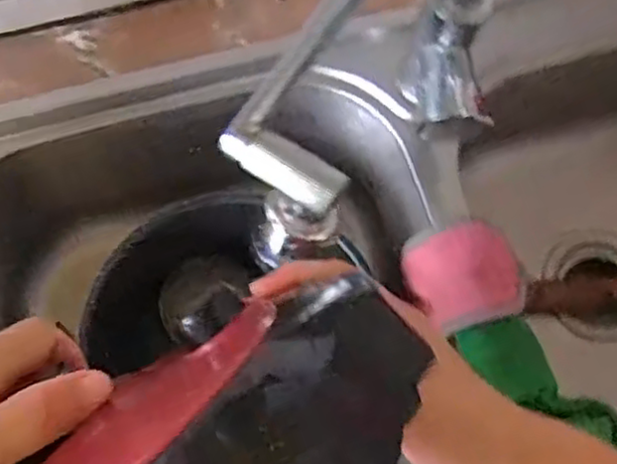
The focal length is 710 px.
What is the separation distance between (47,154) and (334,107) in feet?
0.78

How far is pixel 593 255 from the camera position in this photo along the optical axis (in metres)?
0.72

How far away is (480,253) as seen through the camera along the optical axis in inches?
21.21

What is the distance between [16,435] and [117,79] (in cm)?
40.0

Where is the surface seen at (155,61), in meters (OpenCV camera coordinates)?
(-0.125, -0.137, 0.588)

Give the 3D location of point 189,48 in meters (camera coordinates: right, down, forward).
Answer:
(-0.097, -0.147, 0.589)

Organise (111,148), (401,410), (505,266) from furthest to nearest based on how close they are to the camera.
(111,148) > (505,266) > (401,410)

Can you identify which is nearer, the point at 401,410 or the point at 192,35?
the point at 401,410

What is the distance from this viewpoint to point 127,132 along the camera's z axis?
1.951 feet

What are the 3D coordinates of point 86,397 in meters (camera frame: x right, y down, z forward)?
(-0.082, 0.061, 0.256)

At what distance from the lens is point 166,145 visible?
604 millimetres

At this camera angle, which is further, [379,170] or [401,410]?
[379,170]

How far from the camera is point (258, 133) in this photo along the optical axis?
1.303ft

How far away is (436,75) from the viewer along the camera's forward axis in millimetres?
509

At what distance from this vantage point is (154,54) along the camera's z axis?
58.9 centimetres

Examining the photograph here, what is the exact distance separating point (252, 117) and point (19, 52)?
0.28 meters

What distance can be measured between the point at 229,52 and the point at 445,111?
0.628ft

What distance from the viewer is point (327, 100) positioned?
23.98 inches

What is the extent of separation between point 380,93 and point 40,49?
0.28m

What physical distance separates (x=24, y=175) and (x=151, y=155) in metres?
0.10

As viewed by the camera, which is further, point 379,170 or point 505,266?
point 379,170

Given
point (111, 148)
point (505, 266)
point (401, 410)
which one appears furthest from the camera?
point (111, 148)

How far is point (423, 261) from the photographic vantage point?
1.821 ft
